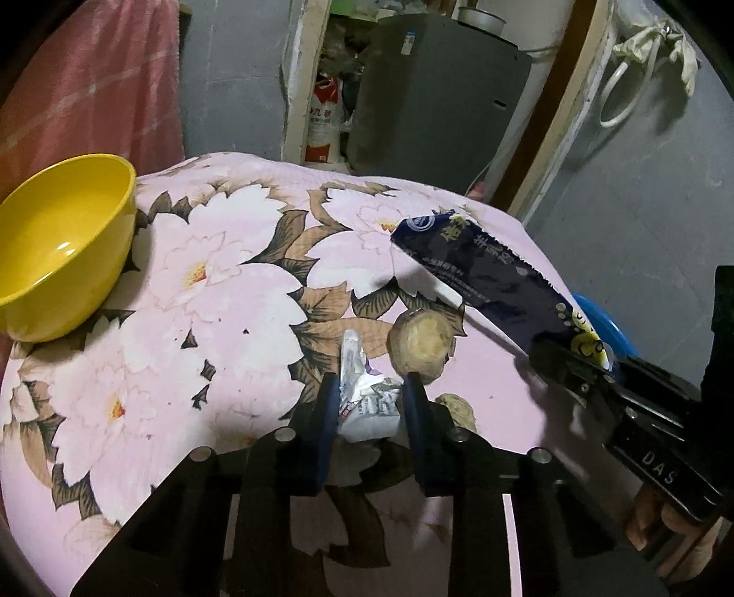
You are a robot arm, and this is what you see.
Of pixel (309, 334) and pixel (231, 137), which lies nearer to the camera?

pixel (309, 334)

Of pixel (255, 233) and pixel (399, 184), which lies nearer to the camera?

pixel (255, 233)

Given pixel (368, 520) and pixel (360, 206), return the one closer to the camera.

pixel (368, 520)

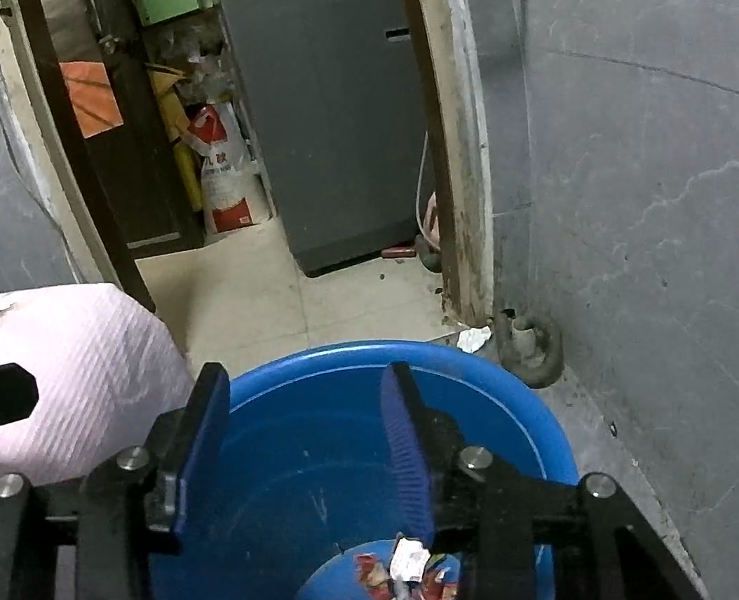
Of pixel (200, 97) and pixel (48, 348), which lies nearer to the camera?

pixel (48, 348)

Of pixel (197, 153) and pixel (32, 495), which lies nearer to the camera?

pixel (32, 495)

Given pixel (347, 478) and pixel (163, 290), return the one closer to the camera.

pixel (347, 478)

